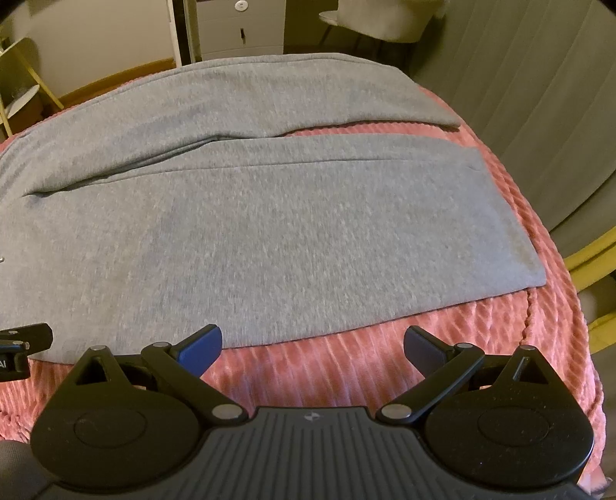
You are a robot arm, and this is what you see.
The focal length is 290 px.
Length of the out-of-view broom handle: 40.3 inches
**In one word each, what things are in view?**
Cloth, gripper, cabinet, chair, curtain

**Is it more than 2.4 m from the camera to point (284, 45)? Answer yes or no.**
no

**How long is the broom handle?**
The broom handle is 40.3 inches long.

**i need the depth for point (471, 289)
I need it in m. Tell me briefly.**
Depth: 0.261 m.

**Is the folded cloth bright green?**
No, it's grey.

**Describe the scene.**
A grey cloth lies on a ribbed pink surface, with its far edge folded over. A dark two-fingered gripper is in the foreground. A cabinet with drawers, part of a pale seat and some yellow legs show around the edges.

